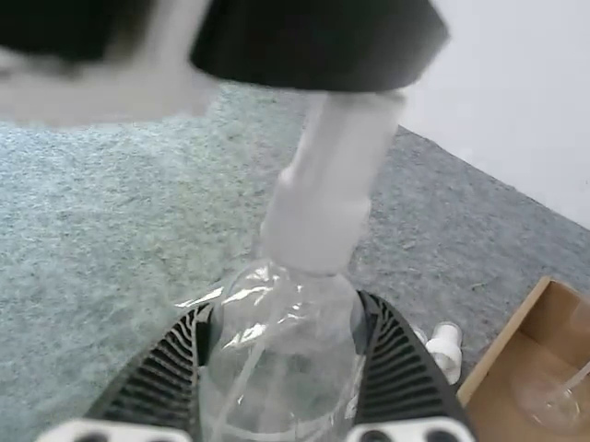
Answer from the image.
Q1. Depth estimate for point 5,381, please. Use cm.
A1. 21.3 centimeters.

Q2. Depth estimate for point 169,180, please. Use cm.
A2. 34.4 centimeters.

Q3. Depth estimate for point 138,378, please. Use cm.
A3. 8.8 centimeters.

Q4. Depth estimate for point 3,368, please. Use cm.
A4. 21.8 centimeters.

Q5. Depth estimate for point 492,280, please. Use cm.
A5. 35.0 centimeters.

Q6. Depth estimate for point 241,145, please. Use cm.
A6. 39.8 centimeters.

